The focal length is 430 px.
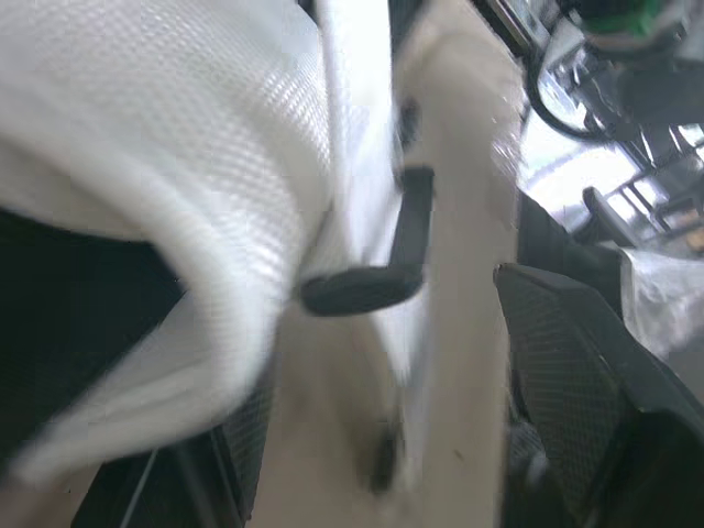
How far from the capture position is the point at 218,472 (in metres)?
0.062

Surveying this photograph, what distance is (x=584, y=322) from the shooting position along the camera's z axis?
2.63 inches

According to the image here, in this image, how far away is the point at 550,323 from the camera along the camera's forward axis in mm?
73

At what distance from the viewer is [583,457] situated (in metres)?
0.066

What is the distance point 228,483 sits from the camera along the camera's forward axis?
63 mm

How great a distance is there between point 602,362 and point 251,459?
0.055 meters

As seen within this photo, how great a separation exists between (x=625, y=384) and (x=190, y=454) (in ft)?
0.195

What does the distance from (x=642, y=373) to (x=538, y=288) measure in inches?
0.98

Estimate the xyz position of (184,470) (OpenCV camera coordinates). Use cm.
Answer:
(-2.3, 2.8, 5.8)

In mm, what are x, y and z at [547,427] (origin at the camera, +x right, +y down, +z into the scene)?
(34, 29, 76)

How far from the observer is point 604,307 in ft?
0.233

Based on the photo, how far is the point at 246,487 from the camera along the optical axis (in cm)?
6.9

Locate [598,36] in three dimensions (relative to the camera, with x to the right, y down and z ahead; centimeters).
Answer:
(13.8, -12.7, 24.3)

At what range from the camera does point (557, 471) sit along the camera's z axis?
0.245 feet

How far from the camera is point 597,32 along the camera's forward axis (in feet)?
0.790
